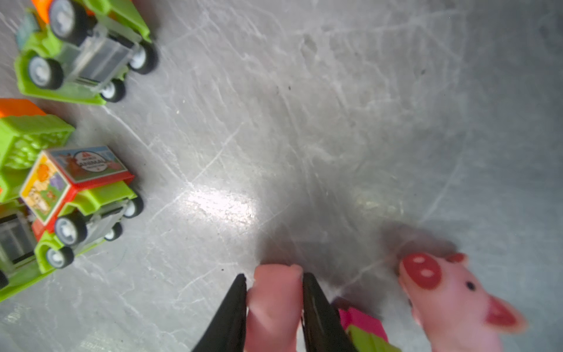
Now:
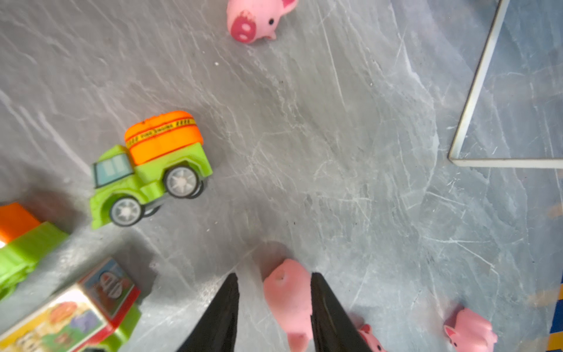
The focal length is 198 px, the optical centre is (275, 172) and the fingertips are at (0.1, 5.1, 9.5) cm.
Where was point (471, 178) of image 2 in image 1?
out of view
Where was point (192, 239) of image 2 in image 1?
[165, 124]
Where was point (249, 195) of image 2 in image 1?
[213, 57]
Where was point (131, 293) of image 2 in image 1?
[119, 174]
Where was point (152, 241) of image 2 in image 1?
[132, 129]
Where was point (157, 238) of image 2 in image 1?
[135, 125]
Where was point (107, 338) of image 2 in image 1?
[75, 198]
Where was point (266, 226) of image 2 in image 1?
[247, 98]
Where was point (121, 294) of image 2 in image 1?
[103, 171]
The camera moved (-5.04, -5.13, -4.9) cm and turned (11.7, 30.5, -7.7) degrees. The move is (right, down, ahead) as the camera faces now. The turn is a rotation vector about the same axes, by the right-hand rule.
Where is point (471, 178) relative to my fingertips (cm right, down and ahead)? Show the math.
Match in image 1: out of view, so can't triangulate
Estimated depth ≈ 20.9 cm
Right of the camera = (x − centre x) × depth ÷ focal length = (471 − 275) × 20.9 ÷ 198 = 20.7 cm
Down from the camera = (y − centre y) × depth ÷ focal length = (178 − 172) × 20.9 ÷ 198 = 0.6 cm
Offset = (right, down, depth) − fingertips = (20.7, 0.6, 20.9) − (0.1, 5.1, 9.5) = (20.6, -4.5, 11.4) cm
Between the fingers? no
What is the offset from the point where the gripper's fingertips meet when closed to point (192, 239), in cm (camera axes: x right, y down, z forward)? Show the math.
Match in image 1: (165, 124)
Lens distortion: small
Without the rotation = (165, 124) rotated by (-11.7, -30.5, 7.7) degrees = (-33, 116)
Parallax in x = -33 − 192 = -225 px
Pixels from centre = -33 − 275 = -308 px
Depth = (focal length × move right − pixels from centre × move ahead) ÷ parallax = (198 × (-5.04) − (-308) × (-4.9)) ÷ (-225) = (-997.92 − 1509.2) ÷ (-225) = -2507.12 ÷ (-225) = 11.1 cm
Right of the camera ≈ -4.7 cm
Down from the camera ≈ 3.6 cm
Offset = (right, down, depth) − fingertips = (-4.7, 3.6, 11.1) − (0.1, 5.1, 9.5) = (-4.8, -1.5, 1.6) cm
Between the fingers? no
